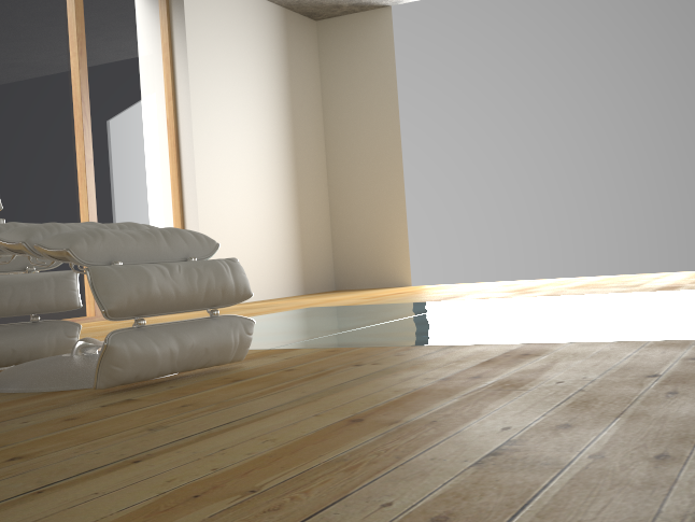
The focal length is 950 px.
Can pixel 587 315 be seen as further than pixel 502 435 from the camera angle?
Yes

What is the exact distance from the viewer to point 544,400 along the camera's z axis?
1714 millimetres

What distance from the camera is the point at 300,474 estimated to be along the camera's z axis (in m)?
1.25

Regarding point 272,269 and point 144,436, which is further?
point 272,269

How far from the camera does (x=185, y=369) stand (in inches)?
95.0

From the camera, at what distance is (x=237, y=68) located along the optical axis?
288 inches

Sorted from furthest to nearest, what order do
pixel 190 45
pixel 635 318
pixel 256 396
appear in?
pixel 190 45, pixel 635 318, pixel 256 396

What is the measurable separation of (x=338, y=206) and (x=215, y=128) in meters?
1.89

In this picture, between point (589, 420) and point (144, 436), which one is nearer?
point (589, 420)

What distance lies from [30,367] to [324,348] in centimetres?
93

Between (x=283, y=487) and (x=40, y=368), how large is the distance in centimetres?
145

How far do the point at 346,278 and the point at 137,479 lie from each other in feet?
23.9

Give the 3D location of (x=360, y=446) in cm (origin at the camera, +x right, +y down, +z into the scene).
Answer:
(2, 27, 141)

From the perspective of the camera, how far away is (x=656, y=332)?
111 inches

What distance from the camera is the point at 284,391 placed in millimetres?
2064

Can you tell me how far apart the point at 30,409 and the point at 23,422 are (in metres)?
0.19

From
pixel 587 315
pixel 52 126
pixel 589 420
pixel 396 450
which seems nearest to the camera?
pixel 396 450

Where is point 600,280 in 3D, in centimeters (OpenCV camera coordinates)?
(178, 14, 682)

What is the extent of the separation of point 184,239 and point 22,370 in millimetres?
545

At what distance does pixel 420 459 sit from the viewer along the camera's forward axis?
1.30 metres

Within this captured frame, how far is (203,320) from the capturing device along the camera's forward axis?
2.51 m

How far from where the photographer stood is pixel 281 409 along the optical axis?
5.94 ft

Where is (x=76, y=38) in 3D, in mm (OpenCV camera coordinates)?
(-1685, -1387, 5844)
